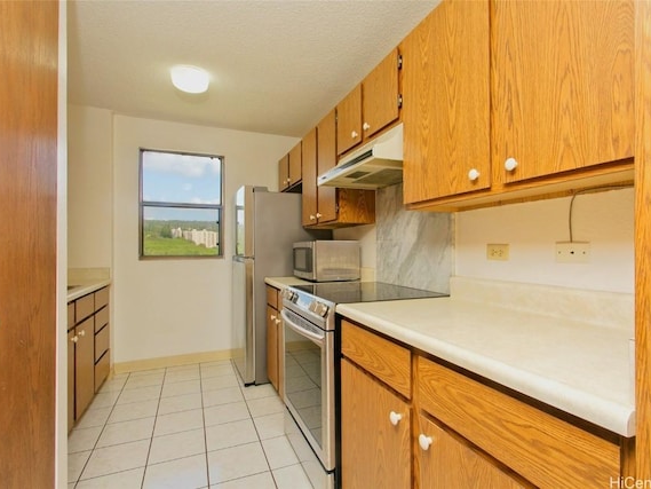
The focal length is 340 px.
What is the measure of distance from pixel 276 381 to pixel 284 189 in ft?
6.07

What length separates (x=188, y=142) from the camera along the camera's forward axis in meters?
3.44

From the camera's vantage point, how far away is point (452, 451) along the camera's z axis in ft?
2.77

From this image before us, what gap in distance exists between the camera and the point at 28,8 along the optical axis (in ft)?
3.57

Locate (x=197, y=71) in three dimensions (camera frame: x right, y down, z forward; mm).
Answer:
(-874, -1185, 2345)

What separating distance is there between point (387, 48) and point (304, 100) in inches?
36.2

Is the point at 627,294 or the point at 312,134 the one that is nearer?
the point at 627,294

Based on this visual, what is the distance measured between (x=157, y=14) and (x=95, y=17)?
344 mm

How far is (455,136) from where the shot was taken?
120 centimetres

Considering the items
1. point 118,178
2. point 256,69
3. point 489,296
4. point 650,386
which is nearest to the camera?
point 650,386

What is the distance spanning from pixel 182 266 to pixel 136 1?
2277 millimetres

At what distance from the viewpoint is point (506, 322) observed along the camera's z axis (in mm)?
1132

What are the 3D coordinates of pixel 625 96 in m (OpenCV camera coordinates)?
(0.67, -0.33, 0.72)

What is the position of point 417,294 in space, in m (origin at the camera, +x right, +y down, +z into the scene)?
(0.48, 0.27, 1.76)

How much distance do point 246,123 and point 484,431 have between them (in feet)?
10.8

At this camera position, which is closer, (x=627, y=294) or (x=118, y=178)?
(x=627, y=294)

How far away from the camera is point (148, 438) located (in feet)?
6.90

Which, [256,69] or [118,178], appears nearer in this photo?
[256,69]

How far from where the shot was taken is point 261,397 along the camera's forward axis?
2.63m

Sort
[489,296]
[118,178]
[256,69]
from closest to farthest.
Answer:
[489,296] < [256,69] < [118,178]

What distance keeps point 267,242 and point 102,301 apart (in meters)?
1.40

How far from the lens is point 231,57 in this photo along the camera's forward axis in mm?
2194

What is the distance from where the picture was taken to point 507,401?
702mm
